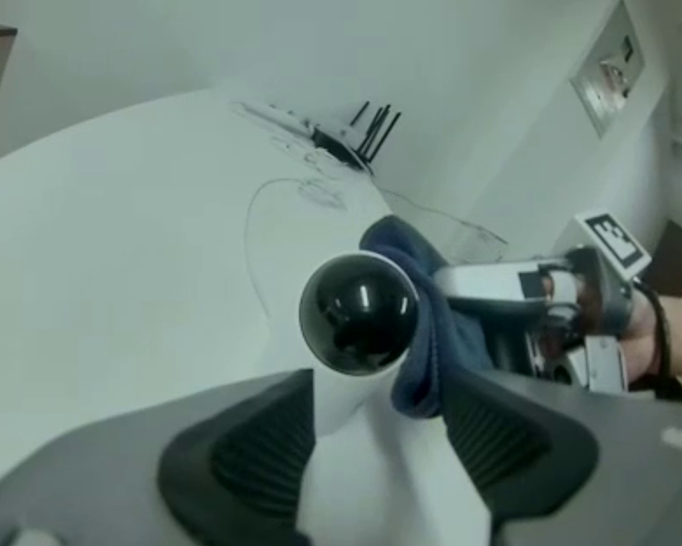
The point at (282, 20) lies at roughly 0.609 m from the camera.
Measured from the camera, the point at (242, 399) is 0.071 m away.
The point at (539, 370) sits 0.166 m from the camera.
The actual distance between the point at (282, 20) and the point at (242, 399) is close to 1.000 m.
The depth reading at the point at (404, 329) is 0.123 m.
